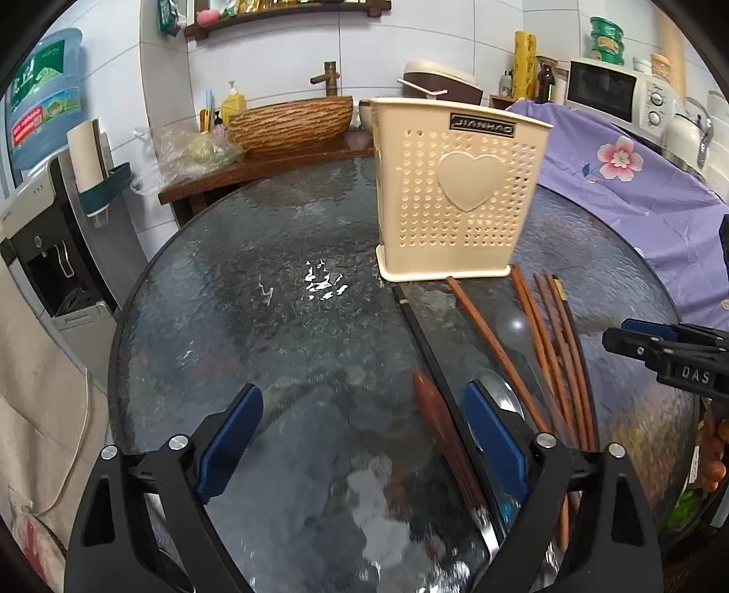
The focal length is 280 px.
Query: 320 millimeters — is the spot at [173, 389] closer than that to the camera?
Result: Yes.
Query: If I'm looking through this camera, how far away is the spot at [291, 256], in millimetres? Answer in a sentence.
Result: The spot at [291, 256] sits 290 millimeters from the camera.
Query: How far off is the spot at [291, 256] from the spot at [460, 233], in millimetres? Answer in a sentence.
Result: Measured in 3D, the distance from the spot at [460, 233] to the spot at [291, 256] is 174 millimeters.
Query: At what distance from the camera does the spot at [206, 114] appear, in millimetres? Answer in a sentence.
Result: From where the picture was taken, the spot at [206, 114] is about 722 millimeters away.
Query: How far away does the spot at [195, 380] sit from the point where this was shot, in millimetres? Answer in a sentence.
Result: In camera coordinates, the spot at [195, 380] has a depth of 179 millimeters.
